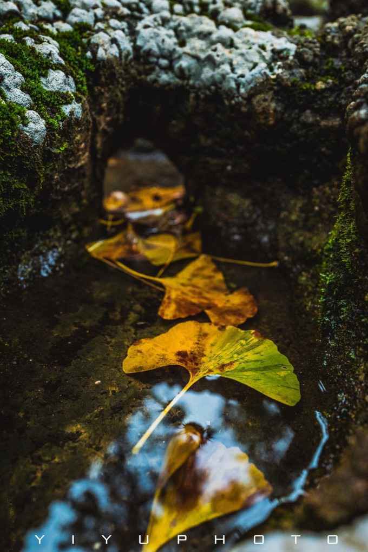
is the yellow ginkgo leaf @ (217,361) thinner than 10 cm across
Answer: Yes.
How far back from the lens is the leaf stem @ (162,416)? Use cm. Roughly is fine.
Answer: The camera sees the leaf stem @ (162,416) at a depth of 22 cm.
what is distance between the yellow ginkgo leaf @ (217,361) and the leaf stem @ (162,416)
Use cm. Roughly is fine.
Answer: The yellow ginkgo leaf @ (217,361) and the leaf stem @ (162,416) are 3 cm apart.
